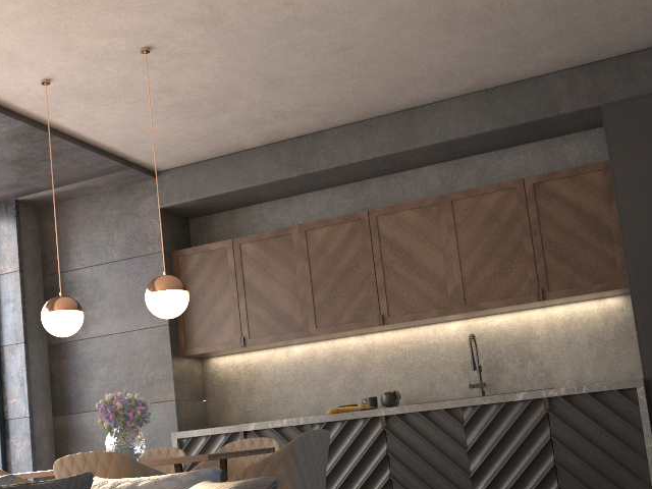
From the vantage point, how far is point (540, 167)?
21.9ft

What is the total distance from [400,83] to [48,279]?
3461 mm

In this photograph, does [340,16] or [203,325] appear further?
[203,325]

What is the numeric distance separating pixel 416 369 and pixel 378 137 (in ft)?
5.71

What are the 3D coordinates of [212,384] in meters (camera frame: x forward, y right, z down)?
(7.36, -0.94, 1.16)

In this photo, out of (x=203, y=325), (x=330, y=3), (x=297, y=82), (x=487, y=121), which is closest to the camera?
(x=330, y=3)

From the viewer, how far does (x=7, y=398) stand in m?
7.09

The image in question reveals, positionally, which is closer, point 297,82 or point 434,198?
point 297,82

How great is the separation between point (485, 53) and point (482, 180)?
49.0 inches

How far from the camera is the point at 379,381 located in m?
6.85

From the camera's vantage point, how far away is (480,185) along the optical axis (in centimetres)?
681

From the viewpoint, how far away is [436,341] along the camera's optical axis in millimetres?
6739

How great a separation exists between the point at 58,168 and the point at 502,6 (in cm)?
346

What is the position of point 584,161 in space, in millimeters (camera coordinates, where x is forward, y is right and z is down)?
(6571, 1823, -578)

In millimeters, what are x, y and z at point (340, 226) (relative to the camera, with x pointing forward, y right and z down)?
(6791, 108, -130)

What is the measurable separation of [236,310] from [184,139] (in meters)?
1.37

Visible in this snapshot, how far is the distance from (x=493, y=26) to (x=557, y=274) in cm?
173

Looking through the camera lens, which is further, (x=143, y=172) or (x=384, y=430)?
(x=143, y=172)

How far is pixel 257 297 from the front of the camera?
6.95 metres

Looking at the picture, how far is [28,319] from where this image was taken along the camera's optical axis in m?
7.26

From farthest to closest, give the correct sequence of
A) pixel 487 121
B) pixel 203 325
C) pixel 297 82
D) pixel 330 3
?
pixel 203 325
pixel 487 121
pixel 297 82
pixel 330 3

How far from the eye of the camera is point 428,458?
6.05 metres

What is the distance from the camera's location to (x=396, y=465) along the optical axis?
6.12 meters
